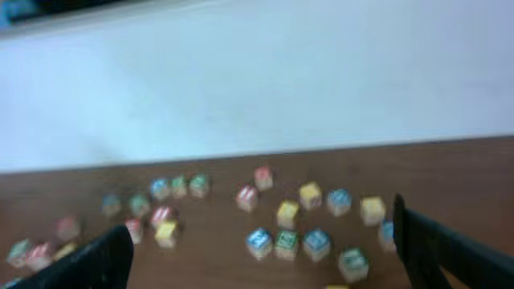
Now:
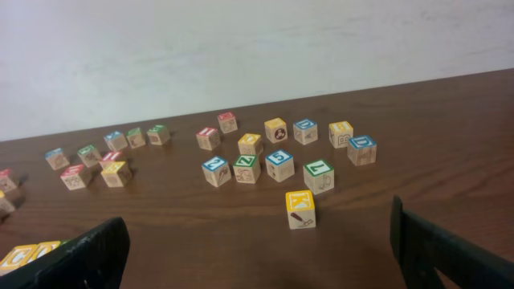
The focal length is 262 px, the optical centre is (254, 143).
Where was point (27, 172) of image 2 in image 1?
[84, 217]
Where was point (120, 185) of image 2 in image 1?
[171, 245]
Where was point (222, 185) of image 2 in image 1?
[264, 258]
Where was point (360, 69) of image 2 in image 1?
[391, 127]
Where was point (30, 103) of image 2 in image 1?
[79, 142]
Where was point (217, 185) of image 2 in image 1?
[259, 257]
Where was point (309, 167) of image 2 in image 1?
[346, 258]
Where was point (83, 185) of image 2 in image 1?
[138, 241]
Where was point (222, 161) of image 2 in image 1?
[264, 238]
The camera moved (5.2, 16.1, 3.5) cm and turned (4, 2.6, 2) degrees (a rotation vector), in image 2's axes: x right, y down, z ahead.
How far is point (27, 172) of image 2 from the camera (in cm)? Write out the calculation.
Match in image 1: (84, 217)
Lens distortion: small
With the camera's turn undone = (84, 217) rotated by (-4, -2.6, -2) degrees = (65, 246)
Parallax in y = 246 - 172 = 74 px
Pixels from centre = 246 - 143 = 103 px
Depth = (focal length * move down - pixels from centre * move ahead) / parallax = (262 * 16.1 - 103 * 3.5) / 74 = (4218.2 - 360.5) / 74 = 3857.7 / 74 = 52.1 cm
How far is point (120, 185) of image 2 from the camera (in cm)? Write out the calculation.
Match in image 1: (171, 245)
Lens distortion: small
With the camera's turn undone = (171, 245) rotated by (-4, -2.6, -2) degrees = (159, 272)
Parallax in y = 272 - 185 = 87 px
Pixels from centre = 272 - 143 = 129 px
Depth = (focal length * move down - pixels from centre * move ahead) / parallax = (262 * 16.1 - 129 * 3.5) / 87 = (4218.2 - 451.5) / 87 = 3766.7 / 87 = 43.3 cm
